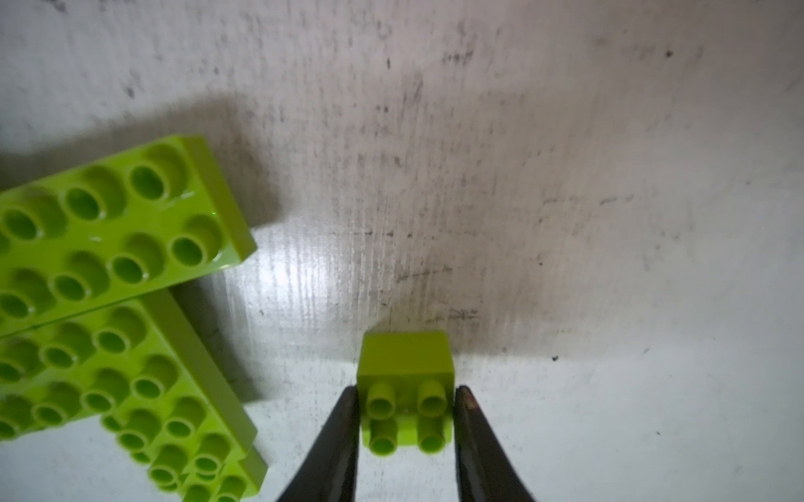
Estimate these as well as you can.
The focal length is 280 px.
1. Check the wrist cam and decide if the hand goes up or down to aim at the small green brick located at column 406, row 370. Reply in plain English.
Should be up.
